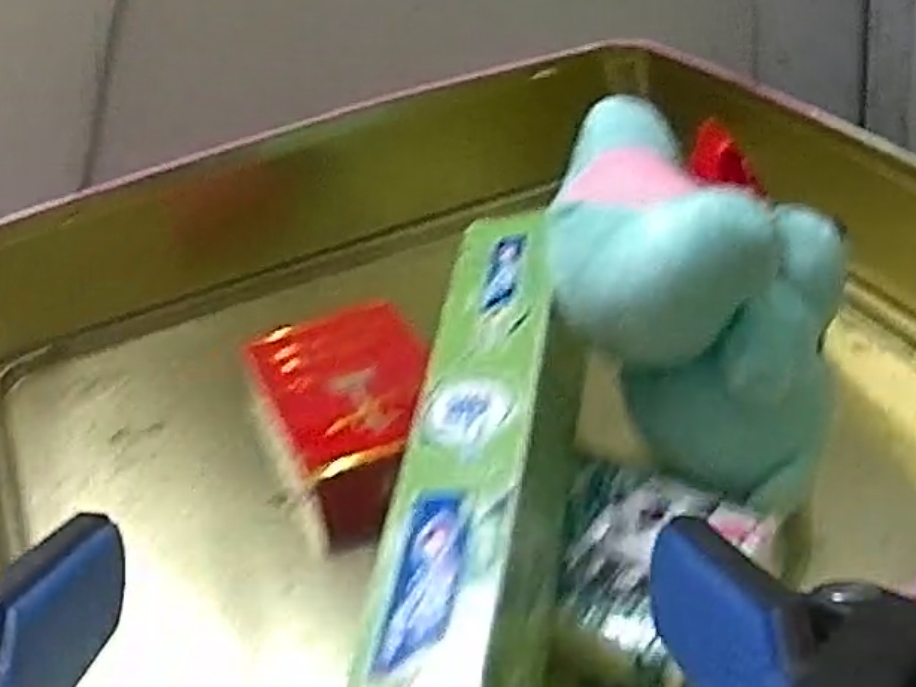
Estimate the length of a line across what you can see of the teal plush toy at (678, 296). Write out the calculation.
Actual size ≈ 6.9 cm
Edges: (547, 242), (823, 355)
Apparent size = √((823 - 547)² + (355 - 242)²) = 298 px
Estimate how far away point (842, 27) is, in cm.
52.6
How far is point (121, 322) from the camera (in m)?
0.40
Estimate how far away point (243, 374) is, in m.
0.37
